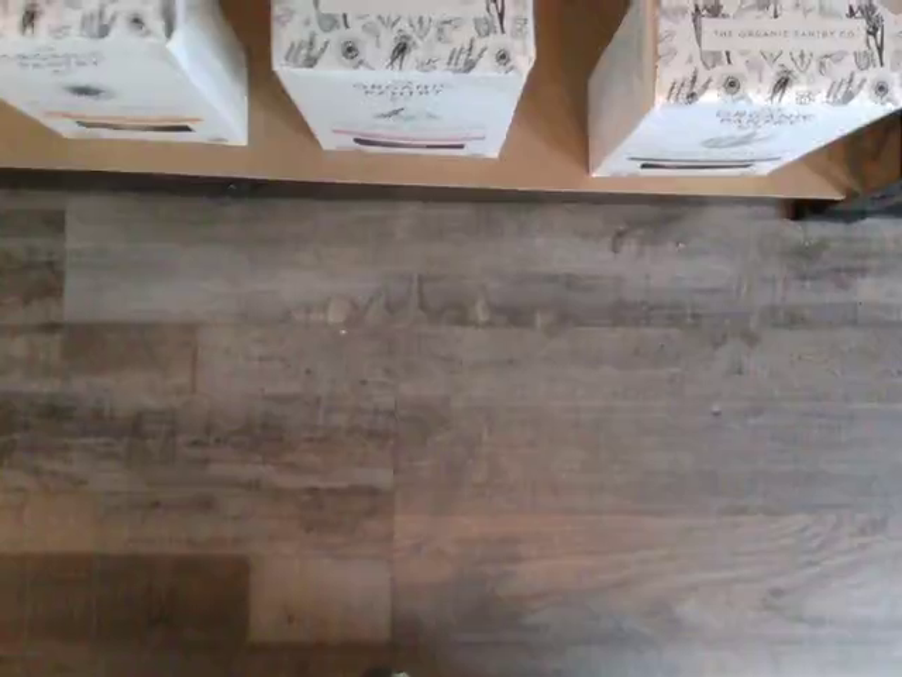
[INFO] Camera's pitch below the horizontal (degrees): 88 degrees
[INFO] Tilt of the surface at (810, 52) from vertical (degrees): 84 degrees
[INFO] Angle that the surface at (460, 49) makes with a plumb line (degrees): 78 degrees
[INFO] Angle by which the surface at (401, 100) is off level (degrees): 89 degrees
